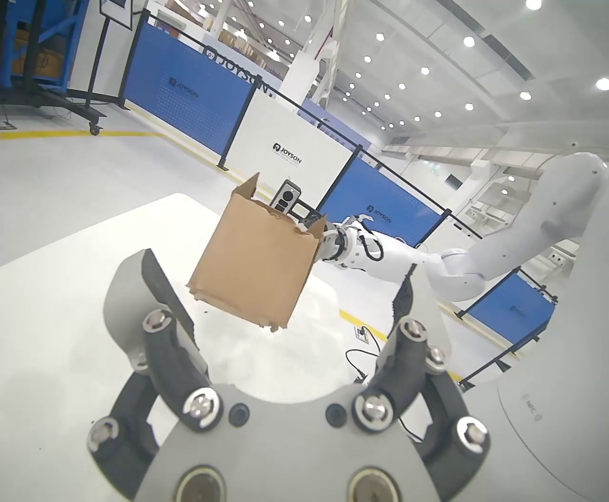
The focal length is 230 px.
foreground pick, the surface at (441, 48) vs the surface at (374, 176): surface at (374, 176)
estimated 3D distance, the surface at (374, 176) to the surface at (151, 113) (metres): 3.0
3D distance between the surface at (437, 440) and the surface at (312, 296) (metres): 0.6
more distant of the surface at (312, 296) / the surface at (365, 90): surface at (365, 90)
the surface at (151, 113) camera distance (metres): 2.8
